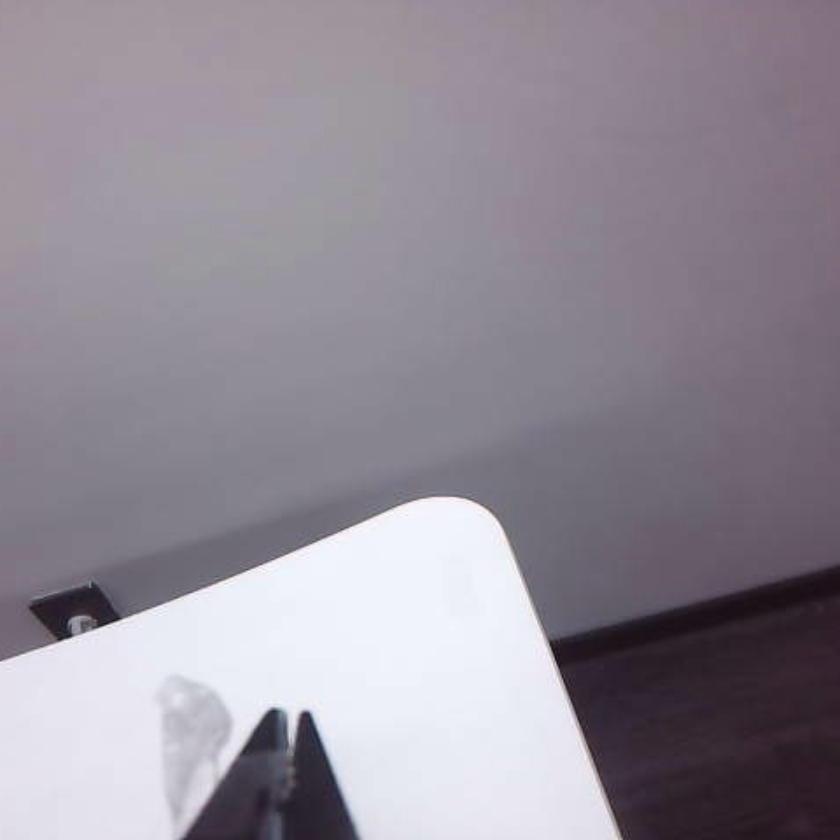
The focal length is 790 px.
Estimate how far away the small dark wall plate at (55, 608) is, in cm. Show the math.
Actual size ≈ 9.1 cm
Edge pixels: (42, 621), (108, 598)
Size in the image = √((108 − 42)² + (621 − 598)²) = 70 px
Distance = focal length × actual size / size in the image = 790 × 9.1 / 70 = 102.7 cm
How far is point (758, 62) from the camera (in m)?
0.687
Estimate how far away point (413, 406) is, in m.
0.862
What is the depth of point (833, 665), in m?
1.112
